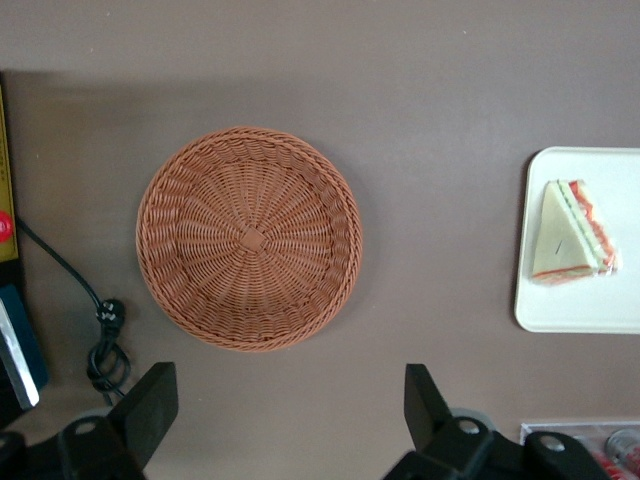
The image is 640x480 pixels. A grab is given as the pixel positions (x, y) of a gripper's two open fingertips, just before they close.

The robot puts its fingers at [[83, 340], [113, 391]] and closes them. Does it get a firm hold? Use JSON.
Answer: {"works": false, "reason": "slips"}

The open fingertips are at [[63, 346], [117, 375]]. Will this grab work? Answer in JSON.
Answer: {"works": false, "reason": "blocked"}

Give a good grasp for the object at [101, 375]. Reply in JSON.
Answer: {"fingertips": [[86, 345], [124, 347]]}

